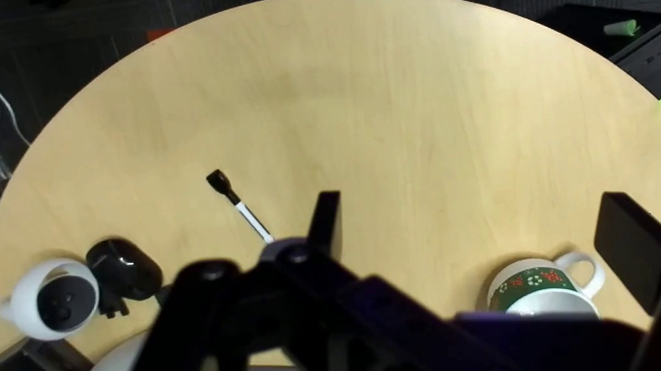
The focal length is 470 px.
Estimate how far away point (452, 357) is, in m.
0.074
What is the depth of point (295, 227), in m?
0.593
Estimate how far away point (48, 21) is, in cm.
128.5
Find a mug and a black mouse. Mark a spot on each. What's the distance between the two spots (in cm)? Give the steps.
Mug: pixel (534, 289), depth ~ 53.8 cm
Black mouse: pixel (125, 269), depth ~ 57.5 cm
Difference across the image ~ 48.2 cm
Depth difference = 57.5 - 53.8 = 3.7 cm
Straight-line distance = sqrt(difference across the image**2 + depth difference**2) = sqrt(48.2**2 + 3.7**2) = 48.3 cm
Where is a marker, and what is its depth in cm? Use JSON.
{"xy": [217, 181], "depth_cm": 56.8}
